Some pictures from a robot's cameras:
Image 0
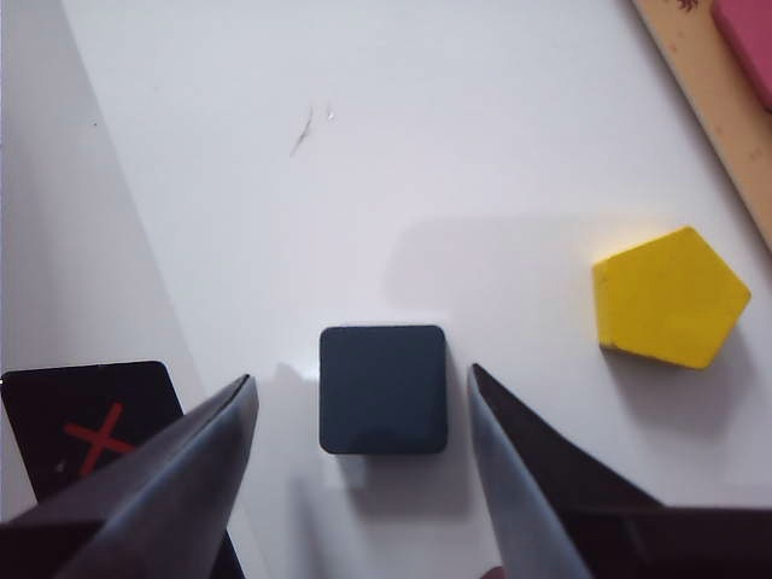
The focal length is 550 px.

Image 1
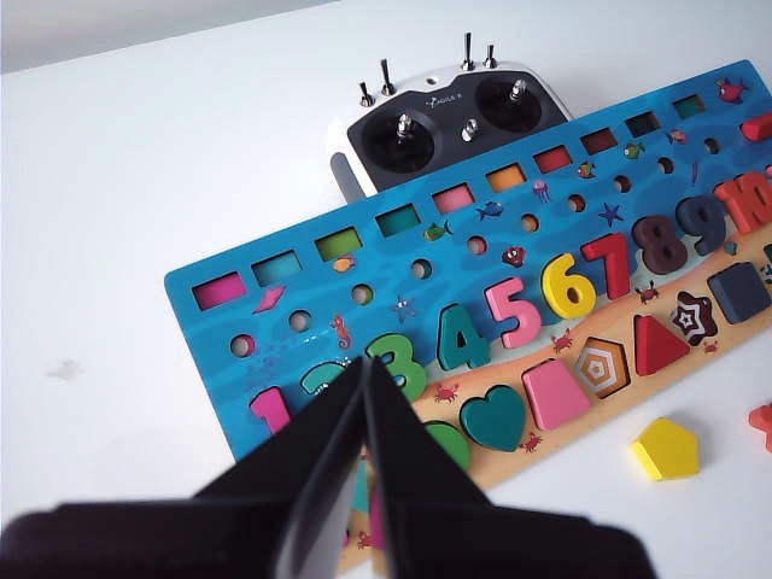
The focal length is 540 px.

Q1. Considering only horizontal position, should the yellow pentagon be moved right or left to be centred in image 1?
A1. Left

